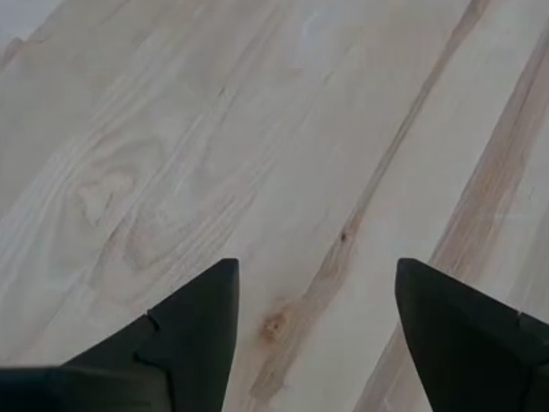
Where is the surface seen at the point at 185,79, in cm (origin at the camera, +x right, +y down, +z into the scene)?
(-4.6, -6.5, 22.2)

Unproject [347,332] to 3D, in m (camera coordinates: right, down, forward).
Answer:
(0.035, 0.059, 0.203)

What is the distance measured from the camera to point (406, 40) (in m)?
0.240

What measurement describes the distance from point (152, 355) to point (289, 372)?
0.487ft

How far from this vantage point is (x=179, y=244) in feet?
0.671

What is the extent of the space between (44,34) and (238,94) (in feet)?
0.335

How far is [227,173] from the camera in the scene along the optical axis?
0.703 ft

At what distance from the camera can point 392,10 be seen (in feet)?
0.799

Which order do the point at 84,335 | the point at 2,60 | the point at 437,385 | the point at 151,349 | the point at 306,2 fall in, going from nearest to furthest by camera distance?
the point at 151,349
the point at 437,385
the point at 84,335
the point at 2,60
the point at 306,2

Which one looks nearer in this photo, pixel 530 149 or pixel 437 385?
pixel 437 385

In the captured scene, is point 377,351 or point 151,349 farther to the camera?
point 377,351

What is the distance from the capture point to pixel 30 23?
220mm

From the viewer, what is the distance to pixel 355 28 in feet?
0.784

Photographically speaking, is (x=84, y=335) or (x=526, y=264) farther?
(x=526, y=264)

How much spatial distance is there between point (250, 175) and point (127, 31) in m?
0.100

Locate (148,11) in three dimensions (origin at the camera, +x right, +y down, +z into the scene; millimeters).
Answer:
(-66, -103, 228)

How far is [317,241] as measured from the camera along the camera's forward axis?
0.211 m

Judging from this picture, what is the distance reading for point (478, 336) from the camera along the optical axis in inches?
2.68

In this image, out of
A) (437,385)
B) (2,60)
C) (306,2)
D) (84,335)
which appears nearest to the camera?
(437,385)

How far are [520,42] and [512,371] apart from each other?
0.814ft

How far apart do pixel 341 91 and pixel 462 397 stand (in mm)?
182

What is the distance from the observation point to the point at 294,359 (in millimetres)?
198

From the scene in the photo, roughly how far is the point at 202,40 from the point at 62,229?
0.386ft
